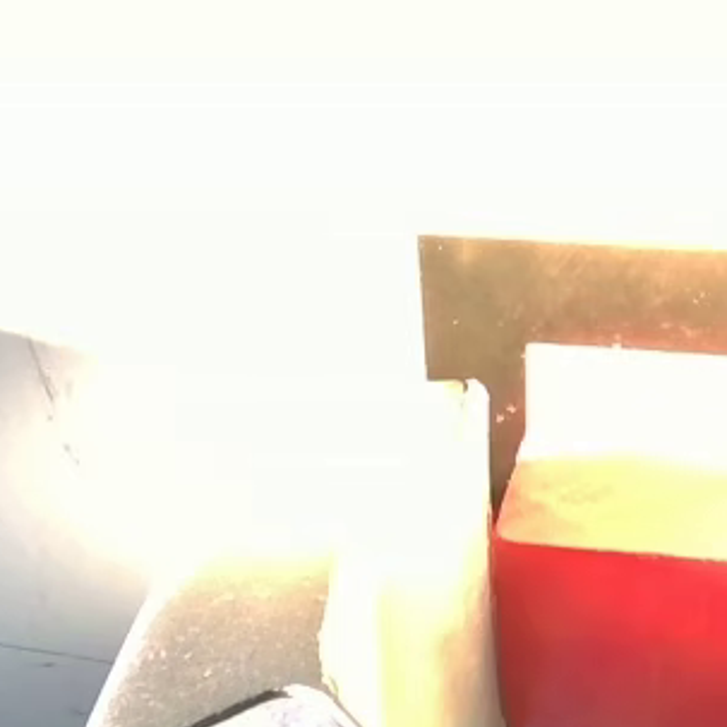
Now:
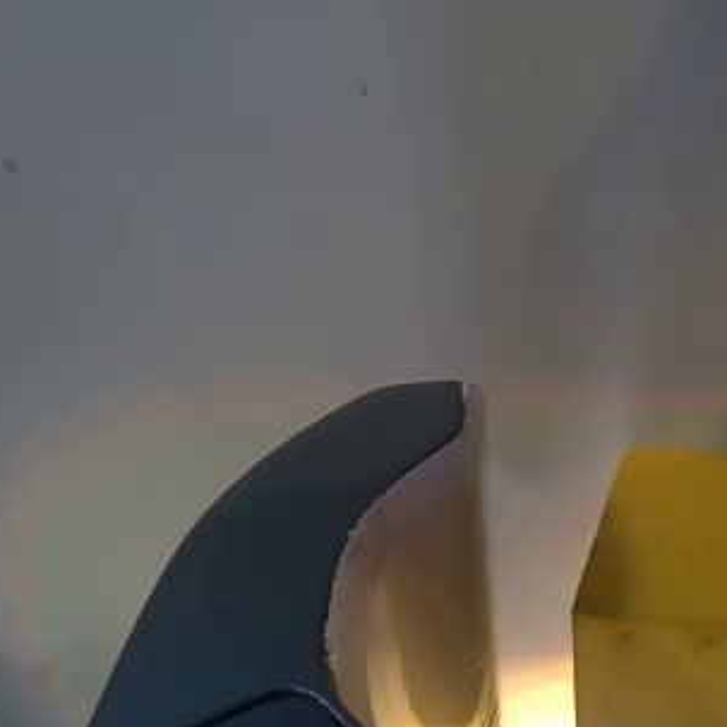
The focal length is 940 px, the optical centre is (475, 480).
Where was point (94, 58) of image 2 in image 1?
out of view
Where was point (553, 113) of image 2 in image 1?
out of view
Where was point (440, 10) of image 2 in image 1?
out of view
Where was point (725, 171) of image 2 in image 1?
out of view
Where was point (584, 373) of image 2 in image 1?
out of view
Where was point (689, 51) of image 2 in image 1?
out of view
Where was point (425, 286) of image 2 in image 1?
out of view
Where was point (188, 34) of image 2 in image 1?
out of view
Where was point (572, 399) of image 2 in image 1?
out of view
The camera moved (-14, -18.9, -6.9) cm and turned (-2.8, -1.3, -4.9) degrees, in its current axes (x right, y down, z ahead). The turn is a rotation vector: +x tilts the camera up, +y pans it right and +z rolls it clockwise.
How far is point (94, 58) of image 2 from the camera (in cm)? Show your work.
Same point in image 1: out of view, so can't triangulate
Depth by eye ≈ 13.9 cm
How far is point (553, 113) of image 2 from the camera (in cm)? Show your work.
Same point in image 1: out of view, so can't triangulate
Depth by eye ≈ 12.4 cm
